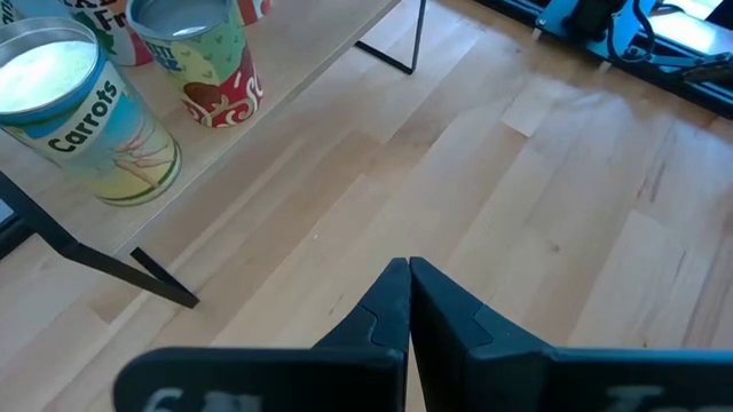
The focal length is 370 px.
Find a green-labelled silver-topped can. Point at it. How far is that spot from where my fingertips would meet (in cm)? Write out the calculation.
Where the fingertips would meet: pixel (404, 274), depth: about 11.0 cm
Green-labelled silver-topped can: pixel (75, 113), depth: about 18.9 cm
Ahead = object depth - fingertip depth = 18.9 - 11.0 = 7.9 cm
Right of the fingertips: about -16.2 cm
Down from the fingertips: about -6.9 cm
Total distance = sqrt(ahead^2 + right^2 + down^2) = sqrt(7.9^2 + (-16.2)^2 + (-6.9)^2) = 19.3 cm
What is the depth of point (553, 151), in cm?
46.6
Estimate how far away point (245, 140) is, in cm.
29.5
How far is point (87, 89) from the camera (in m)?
0.19
